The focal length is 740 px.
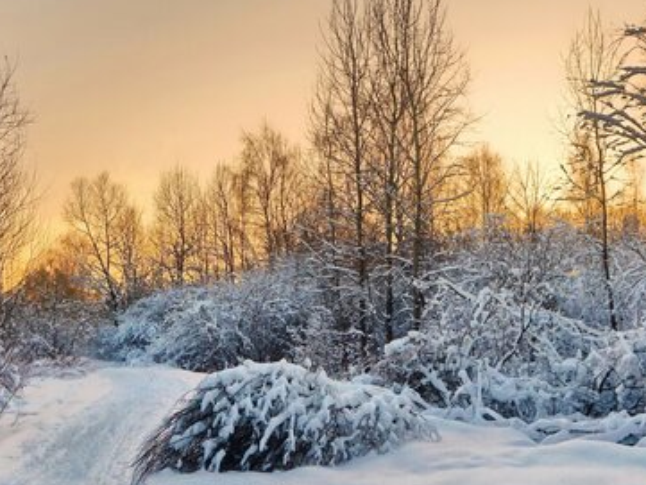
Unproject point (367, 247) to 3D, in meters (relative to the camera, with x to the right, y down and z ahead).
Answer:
(0.92, 0.11, 15.09)

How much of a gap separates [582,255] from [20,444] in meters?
14.9

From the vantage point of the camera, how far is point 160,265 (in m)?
44.8

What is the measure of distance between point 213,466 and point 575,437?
336cm

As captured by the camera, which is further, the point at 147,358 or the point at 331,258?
the point at 147,358

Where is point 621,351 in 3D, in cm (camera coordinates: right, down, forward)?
(309, 113, 753)

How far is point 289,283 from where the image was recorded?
25.1 metres

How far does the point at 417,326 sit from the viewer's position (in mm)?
13099

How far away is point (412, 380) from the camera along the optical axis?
9.61 m

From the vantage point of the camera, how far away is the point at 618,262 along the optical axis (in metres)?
21.1

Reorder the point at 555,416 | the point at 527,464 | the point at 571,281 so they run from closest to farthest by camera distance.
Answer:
the point at 527,464 → the point at 555,416 → the point at 571,281

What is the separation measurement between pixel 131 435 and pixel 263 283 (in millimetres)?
15809

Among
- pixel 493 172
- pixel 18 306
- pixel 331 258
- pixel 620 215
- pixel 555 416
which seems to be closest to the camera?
pixel 555 416

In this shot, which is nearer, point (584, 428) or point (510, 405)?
point (584, 428)

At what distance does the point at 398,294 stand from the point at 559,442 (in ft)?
30.1

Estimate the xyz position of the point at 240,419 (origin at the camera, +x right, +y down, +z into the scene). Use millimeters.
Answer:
(-793, 1714, 7211)

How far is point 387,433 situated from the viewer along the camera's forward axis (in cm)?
710

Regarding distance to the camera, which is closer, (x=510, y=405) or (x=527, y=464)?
(x=527, y=464)

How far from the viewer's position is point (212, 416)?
7.44 meters

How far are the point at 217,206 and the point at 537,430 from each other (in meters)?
37.0

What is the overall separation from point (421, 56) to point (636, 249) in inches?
260

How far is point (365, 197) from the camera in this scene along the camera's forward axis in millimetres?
15329

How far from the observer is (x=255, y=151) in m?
38.6
